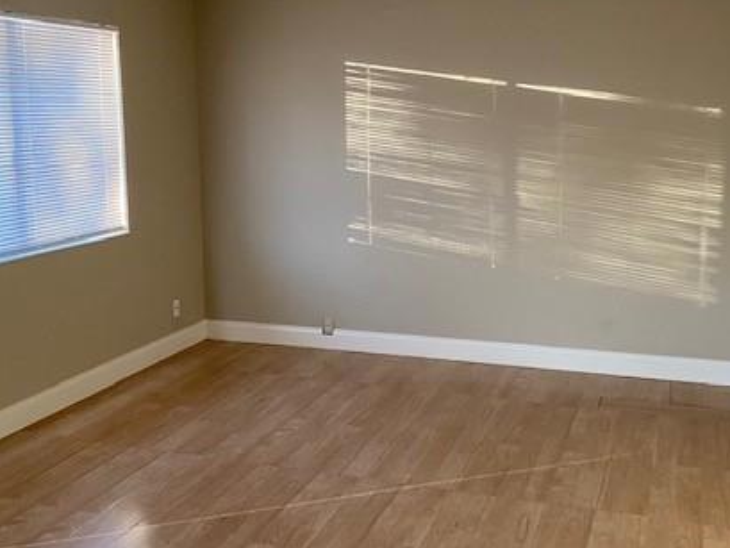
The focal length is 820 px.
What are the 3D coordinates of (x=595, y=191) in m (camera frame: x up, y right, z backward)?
(0.48, 1.33, -4.72)

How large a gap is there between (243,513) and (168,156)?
2753 millimetres

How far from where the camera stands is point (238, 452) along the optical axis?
12.7 ft

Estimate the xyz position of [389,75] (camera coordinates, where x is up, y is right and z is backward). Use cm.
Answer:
(123, 16, -506)

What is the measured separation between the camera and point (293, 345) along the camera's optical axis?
18.3 ft

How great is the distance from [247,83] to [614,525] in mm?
3627

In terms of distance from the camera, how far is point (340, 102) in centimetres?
522

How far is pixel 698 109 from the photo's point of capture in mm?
4460

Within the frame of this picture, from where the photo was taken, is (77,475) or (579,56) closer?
(77,475)

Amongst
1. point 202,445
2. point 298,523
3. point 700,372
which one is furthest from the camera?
point 700,372

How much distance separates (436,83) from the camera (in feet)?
16.3

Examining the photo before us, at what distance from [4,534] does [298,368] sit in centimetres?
223

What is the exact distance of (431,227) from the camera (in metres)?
5.13

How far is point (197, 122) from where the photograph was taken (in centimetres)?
558

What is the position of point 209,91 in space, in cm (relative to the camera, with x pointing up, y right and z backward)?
(123, -105, -552)

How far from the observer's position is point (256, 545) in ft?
9.91

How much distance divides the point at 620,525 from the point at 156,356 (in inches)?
124

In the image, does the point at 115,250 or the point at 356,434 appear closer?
the point at 356,434

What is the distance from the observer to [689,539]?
300 centimetres

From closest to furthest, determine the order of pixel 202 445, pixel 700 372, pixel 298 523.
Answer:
pixel 298 523
pixel 202 445
pixel 700 372

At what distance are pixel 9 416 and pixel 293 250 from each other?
6.84 feet

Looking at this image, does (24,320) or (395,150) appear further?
(395,150)

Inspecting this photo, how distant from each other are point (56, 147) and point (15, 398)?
1.32m
